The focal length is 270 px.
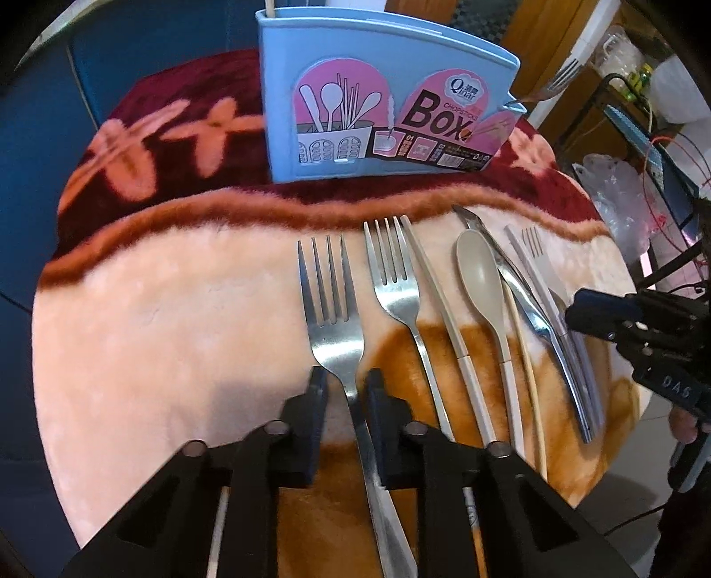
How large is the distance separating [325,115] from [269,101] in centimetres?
3.1

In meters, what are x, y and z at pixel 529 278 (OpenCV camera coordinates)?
(0.127, -0.018, 0.163)

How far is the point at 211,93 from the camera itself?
192mm

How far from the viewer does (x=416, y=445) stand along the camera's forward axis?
0.073 meters

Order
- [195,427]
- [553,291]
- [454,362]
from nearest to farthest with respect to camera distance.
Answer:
[195,427] < [454,362] < [553,291]

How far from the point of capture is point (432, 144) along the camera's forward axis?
15.5cm

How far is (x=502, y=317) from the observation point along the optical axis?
0.140 metres

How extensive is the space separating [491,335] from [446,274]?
44 millimetres

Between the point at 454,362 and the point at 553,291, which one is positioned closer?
the point at 454,362

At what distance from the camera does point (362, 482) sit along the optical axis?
109 mm

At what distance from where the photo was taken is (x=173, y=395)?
4.23 inches

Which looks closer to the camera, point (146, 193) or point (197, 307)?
point (197, 307)

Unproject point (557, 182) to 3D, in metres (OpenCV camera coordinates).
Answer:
(0.230, -0.134, 0.217)

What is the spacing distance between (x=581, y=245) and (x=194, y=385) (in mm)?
325

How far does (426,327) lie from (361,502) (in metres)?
0.095

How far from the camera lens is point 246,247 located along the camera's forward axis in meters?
0.138

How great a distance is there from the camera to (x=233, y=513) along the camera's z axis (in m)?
0.044
